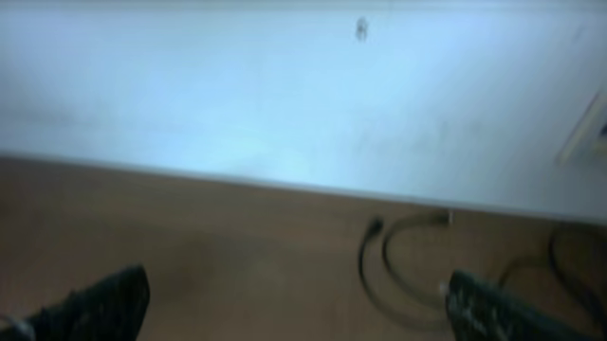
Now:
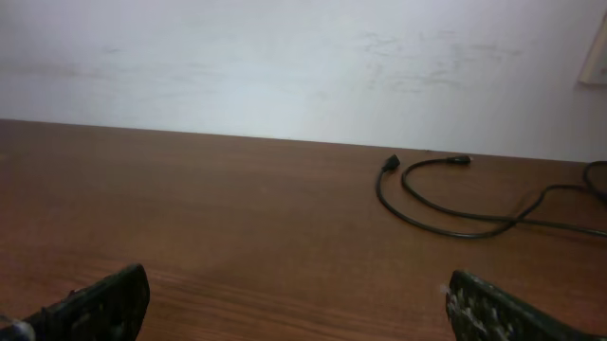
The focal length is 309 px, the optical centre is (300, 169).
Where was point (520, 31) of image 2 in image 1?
[507, 114]
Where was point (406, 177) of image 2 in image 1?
[387, 245]
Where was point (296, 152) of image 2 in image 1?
[289, 207]
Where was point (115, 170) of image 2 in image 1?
[126, 236]
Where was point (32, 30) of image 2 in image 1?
[24, 83]
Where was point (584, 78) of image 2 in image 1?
[564, 156]
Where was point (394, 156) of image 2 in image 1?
[378, 220]
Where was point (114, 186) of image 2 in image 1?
[127, 258]
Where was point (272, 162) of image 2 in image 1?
[267, 222]
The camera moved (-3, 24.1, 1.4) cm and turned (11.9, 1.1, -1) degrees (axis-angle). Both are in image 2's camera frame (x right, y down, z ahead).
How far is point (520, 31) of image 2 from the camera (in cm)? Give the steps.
Same point in image 1: (507, 114)
Lens distortion: small
Without the rotation = (507, 114) rotated by (-11.9, -1.1, 1) degrees = (496, 182)
Parallax in y = 182 − 31 = 151 px
Pixels from centre = 182 − 169 = 13 px
Depth = (focal length × move down − pixels from centre × move ahead) ÷ parallax = (309 × 24.1 − 13 × 1.4) ÷ 151 = (7446.9 − 18.2) ÷ 151 = 7428.7 ÷ 151 = 49.2 cm
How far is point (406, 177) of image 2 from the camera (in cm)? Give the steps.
Same point in image 1: (387, 245)
Lens distortion: small
Without the rotation = (387, 245) rotated by (-11.9, -1.1, 1) degrees = (385, 319)
Parallax in y = 319 − 177 = 142 px
Pixels from centre = 319 − 169 = 150 px
Depth = (focal length × move down − pixels from centre × move ahead) ÷ parallax = (309 × 24.1 − 150 × 1.4) ÷ 142 = (7446.9 − 210) ÷ 142 = 7236.9 ÷ 142 = 51.0 cm
